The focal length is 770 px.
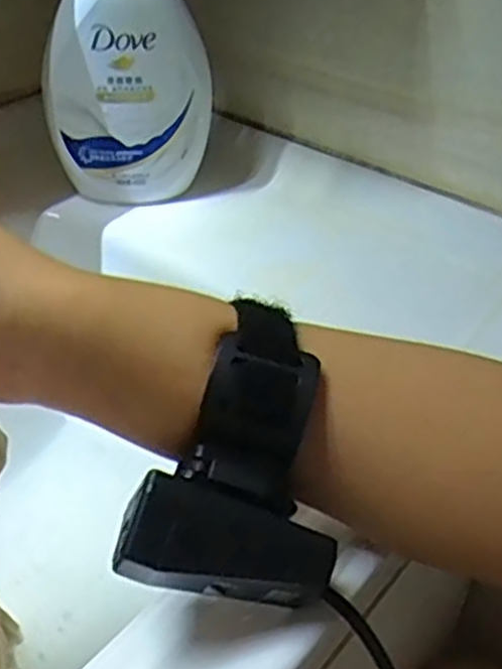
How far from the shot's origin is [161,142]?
52.3 centimetres

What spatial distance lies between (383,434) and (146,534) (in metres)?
0.087

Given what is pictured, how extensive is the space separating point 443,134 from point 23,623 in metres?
0.400

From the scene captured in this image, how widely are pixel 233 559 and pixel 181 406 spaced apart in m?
0.053

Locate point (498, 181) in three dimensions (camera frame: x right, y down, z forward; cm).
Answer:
(16.3, -10.1, 50.9)

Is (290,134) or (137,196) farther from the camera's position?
(290,134)

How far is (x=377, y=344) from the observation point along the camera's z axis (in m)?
0.295

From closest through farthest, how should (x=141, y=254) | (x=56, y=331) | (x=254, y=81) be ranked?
(x=56, y=331)
(x=141, y=254)
(x=254, y=81)

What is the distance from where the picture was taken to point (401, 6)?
1.637 ft

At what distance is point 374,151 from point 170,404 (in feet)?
1.177

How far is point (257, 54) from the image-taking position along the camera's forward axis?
1.933 feet

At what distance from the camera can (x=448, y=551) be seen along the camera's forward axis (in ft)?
0.925

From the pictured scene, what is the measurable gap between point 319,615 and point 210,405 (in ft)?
0.276

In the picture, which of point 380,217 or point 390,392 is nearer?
point 390,392

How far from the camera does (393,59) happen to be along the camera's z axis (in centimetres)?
52.3

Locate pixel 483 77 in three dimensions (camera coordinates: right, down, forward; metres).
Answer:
(0.148, -0.164, 0.489)

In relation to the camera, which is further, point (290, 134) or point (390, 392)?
point (290, 134)

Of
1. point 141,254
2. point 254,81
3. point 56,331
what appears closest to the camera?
point 56,331

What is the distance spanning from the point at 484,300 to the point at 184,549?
296mm

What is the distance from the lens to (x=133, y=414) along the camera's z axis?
27.1 cm

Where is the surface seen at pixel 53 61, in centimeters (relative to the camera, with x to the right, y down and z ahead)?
(-13.0, -17.9, 49.5)

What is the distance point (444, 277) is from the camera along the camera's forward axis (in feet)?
1.638

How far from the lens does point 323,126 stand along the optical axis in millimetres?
583
